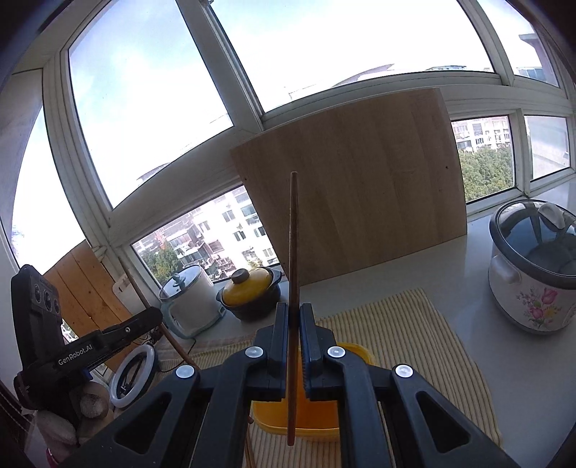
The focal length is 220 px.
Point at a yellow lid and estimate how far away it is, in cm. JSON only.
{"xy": [247, 285], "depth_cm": 55.4}
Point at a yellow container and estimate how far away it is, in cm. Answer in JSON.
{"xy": [269, 412], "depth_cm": 21.3}
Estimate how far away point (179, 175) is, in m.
0.547
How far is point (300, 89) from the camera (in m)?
0.475
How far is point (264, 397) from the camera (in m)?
0.066
